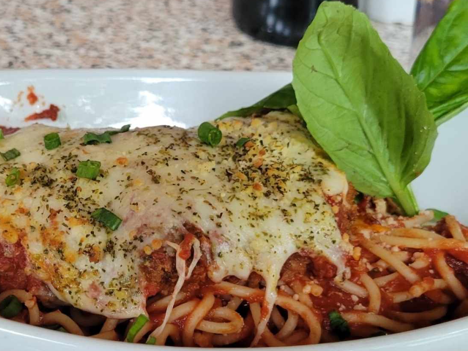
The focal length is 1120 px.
depth from camera for the chopped green onion at (103, 136)
(Unit: inches) Reply in plain English.
The camera is 17.3 in from the chopped green onion at (103, 136).
Is the camera more than 30 in away from the green herb garnish at (362, 105)?
no
Give the depth of the melted cheese topping relative to the camera. (Unit: inches) Reply in plain English.
Depth: 15.8 in.
Give the 3D distance separating the green herb garnish at (362, 105) and the surface at (227, 213). (Unit: inches) Reply in plain English.
My estimate is 2.8 in.
